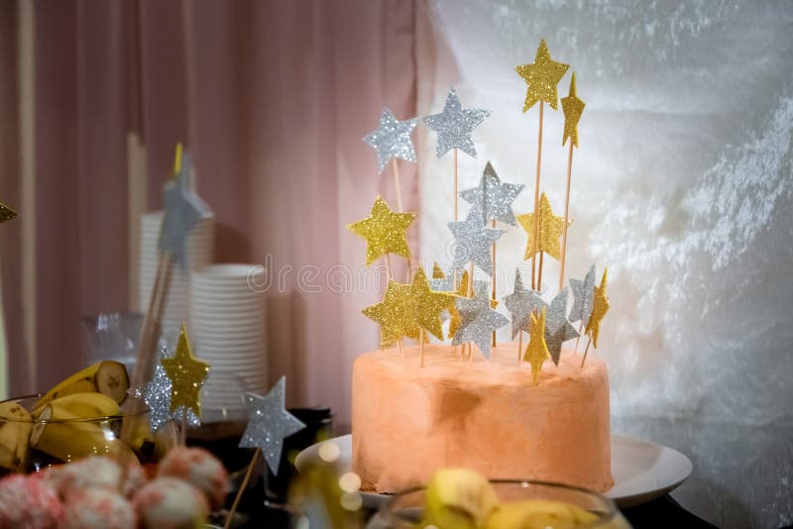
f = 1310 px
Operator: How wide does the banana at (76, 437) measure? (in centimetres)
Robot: 2.9 cm.
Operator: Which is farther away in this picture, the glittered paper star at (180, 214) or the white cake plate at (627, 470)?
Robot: The white cake plate.
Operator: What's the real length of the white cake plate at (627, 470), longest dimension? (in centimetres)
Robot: 32.1 cm.
